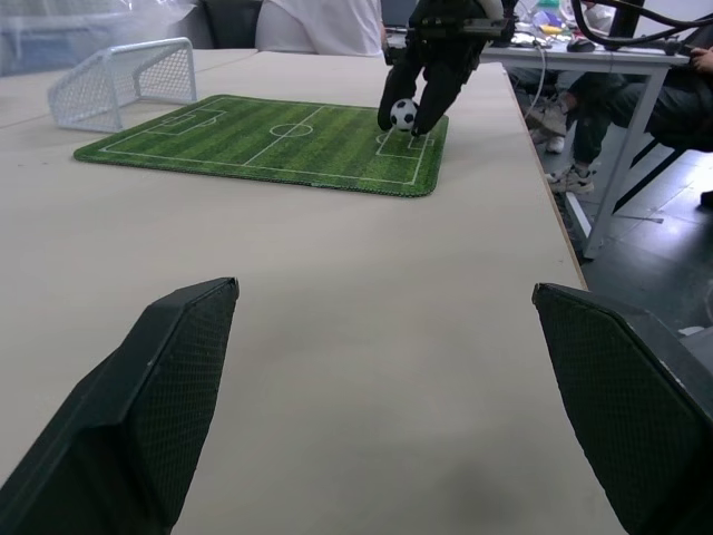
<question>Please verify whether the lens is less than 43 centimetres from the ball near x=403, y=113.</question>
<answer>yes</answer>
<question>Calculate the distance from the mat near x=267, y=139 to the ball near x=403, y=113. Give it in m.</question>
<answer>0.101</answer>
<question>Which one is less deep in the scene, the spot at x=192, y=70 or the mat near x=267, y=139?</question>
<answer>mat near x=267, y=139</answer>
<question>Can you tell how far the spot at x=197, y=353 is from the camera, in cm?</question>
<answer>7.6</answer>
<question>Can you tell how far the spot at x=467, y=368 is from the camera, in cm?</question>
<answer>13.5</answer>
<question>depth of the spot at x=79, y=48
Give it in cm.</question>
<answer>55.6</answer>
